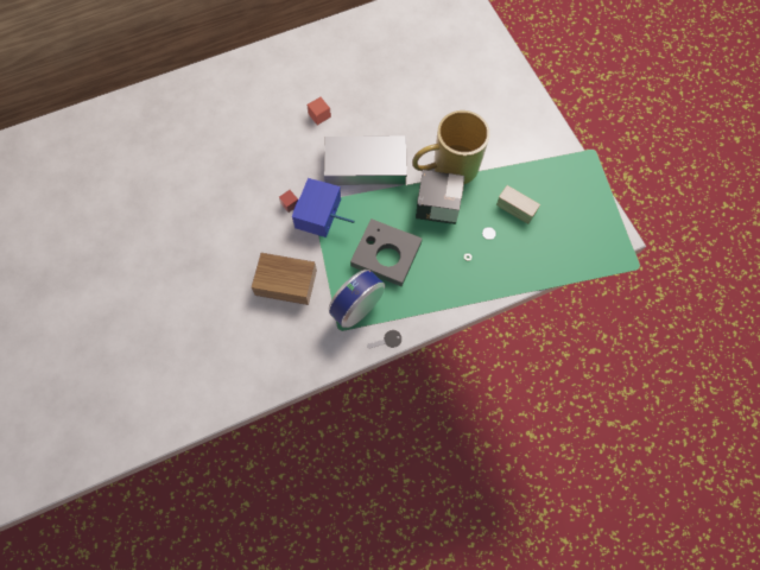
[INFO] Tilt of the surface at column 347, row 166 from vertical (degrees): 90
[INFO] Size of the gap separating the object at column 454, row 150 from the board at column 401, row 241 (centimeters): 9.8
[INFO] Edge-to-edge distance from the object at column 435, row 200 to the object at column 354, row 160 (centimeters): 2.3
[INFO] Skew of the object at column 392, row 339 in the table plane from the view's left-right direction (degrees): 8
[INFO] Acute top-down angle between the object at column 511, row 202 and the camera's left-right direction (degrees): 35
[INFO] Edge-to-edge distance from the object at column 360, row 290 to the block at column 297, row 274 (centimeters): 3.9
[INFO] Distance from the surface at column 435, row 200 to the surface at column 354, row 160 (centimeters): 14.7
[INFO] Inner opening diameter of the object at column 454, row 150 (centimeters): 7.1
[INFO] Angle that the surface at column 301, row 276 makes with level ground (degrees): 0
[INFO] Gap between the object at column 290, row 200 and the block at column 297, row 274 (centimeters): 8.7
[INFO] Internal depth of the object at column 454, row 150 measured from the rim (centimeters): 8.8
